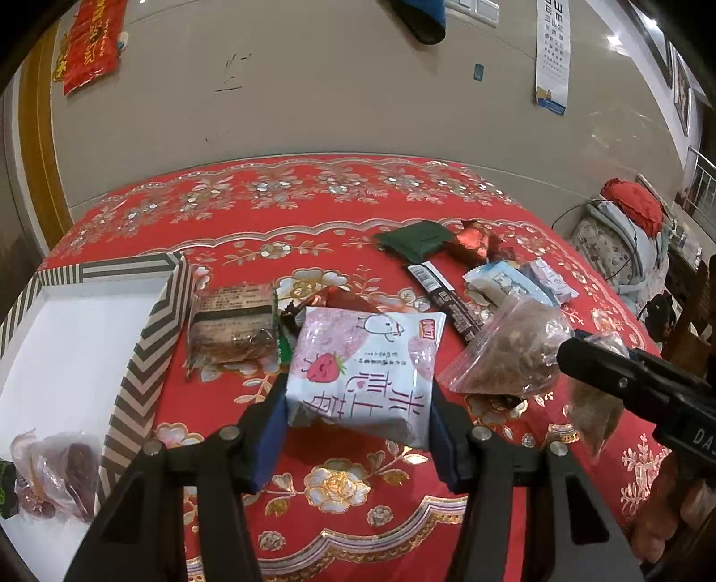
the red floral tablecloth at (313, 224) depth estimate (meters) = 0.277
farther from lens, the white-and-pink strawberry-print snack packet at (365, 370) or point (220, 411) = point (220, 411)
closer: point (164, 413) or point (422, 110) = point (164, 413)
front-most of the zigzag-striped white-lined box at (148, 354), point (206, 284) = zigzag-striped white-lined box at (148, 354)
